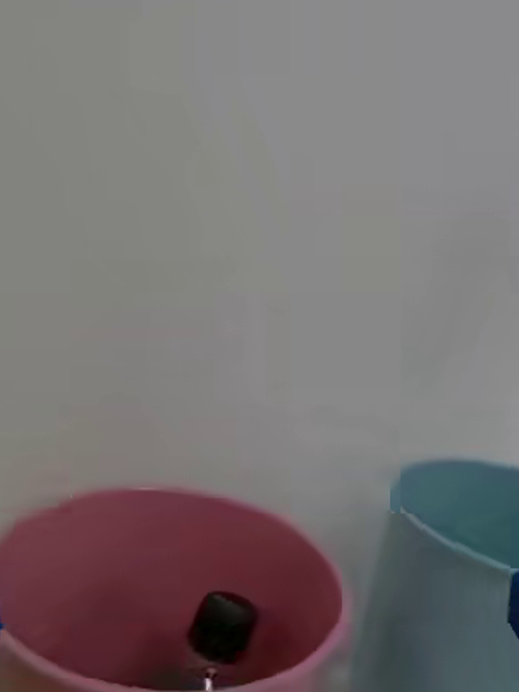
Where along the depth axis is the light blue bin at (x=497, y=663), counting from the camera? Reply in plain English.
The photo places the light blue bin at (x=497, y=663) at a depth of 35.5 centimeters.
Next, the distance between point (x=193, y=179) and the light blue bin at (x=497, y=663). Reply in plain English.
The segment joining point (x=193, y=179) and the light blue bin at (x=497, y=663) has a length of 32.4 centimeters.
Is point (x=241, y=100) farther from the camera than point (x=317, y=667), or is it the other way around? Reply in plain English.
Ranking point (x=241, y=100) and point (x=317, y=667) by depth, the farther comes out as point (x=241, y=100).
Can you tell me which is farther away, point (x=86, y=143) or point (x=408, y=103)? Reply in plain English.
Of point (x=86, y=143) and point (x=408, y=103), the more remote from the camera is point (x=408, y=103).
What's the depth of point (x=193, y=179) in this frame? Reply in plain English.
Point (x=193, y=179) sits 40.5 centimeters from the camera.
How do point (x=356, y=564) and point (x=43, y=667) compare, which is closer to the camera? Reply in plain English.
Out of point (x=356, y=564) and point (x=43, y=667), closest to the camera is point (x=43, y=667).
